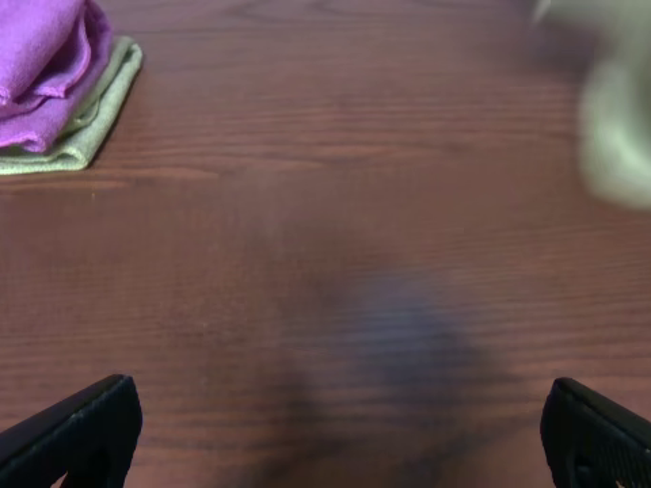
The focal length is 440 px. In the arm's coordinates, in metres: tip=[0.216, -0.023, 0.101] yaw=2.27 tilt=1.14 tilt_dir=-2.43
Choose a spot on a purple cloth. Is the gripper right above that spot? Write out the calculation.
Purple cloth: pixel (0, 75)
Spot straight below the gripper: below the image
Offset right in the image ≈ -0.199 m
Offset up in the image ≈ 0.205 m
Image right, in the arm's axes = (cos(yaw), sin(yaw)) = (cos(2.27), sin(2.27)) = (-0.644, 0.765)
Image up, in the arm's axes = (-sin(yaw), cos(yaw)) = (-0.765, -0.644)
Move = offset right × image right + offset up × image up = -0.199 × (-0.644, 0.765) + 0.205 × (-0.765, -0.644) = (-0.029, -0.284) m
New position = tip + move = (0.216, -0.023) + (-0.029, -0.284) = (0.187, -0.307) m
Distance to move = √((-0.029)² + (-0.284)²) = 0.285 m
Lined up (within 0.02 m)? 0.285 ≥ 0.02, so no
